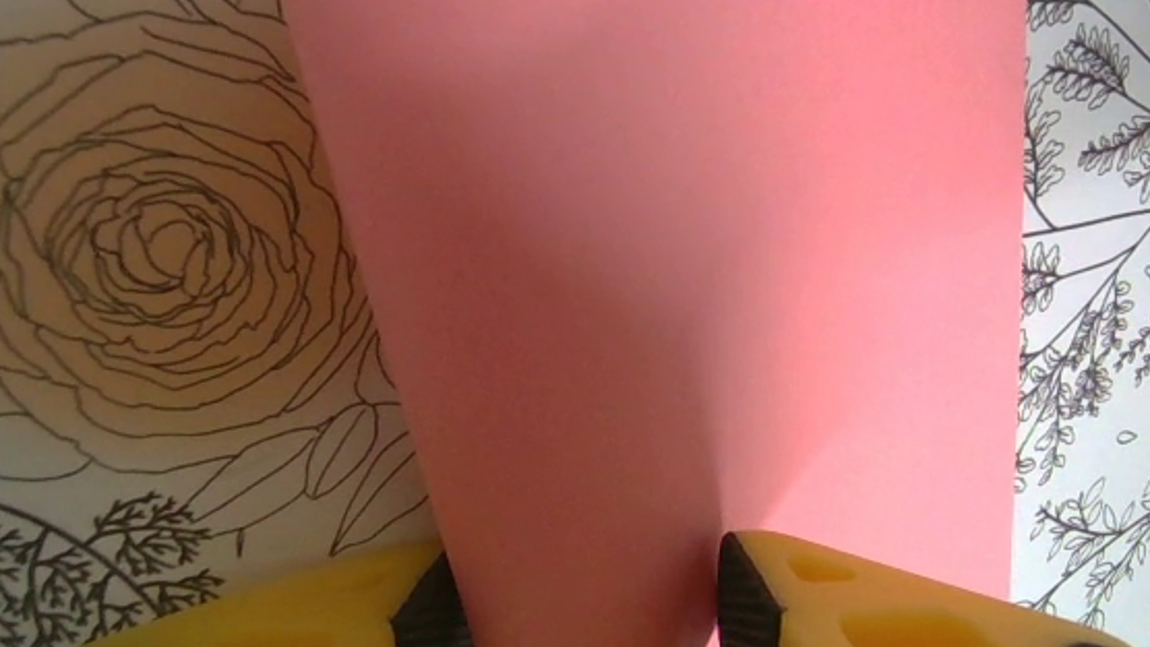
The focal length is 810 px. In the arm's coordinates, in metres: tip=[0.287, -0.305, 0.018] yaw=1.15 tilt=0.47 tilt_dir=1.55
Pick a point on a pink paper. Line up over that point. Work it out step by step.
Pink paper: pixel (662, 48)
Spot straight below the gripper: (587, 566)
Offset right in the image: about 0.009 m
Offset up in the image: about 0.058 m
Image right, in the arm's axes = (cos(yaw), sin(yaw)) = (cos(1.15), sin(1.15)) = (0.408, 0.913)
Image up, in the arm's axes = (-sin(yaw), cos(yaw)) = (-0.913, 0.408)
Move = offset right * image right + offset up * image up = 0.009 * (0.408, 0.913) + 0.058 * (-0.913, 0.408) = (-0.049, 0.032) m
Target = tip + move = (0.287, -0.305) + (-0.049, 0.032) = (0.238, -0.273) m
Length of the move = sqrt((-0.049)^2 + 0.032^2) = 0.059 m
Lined up already (within 0.02 m)? 0.059 >= 0.02, so no
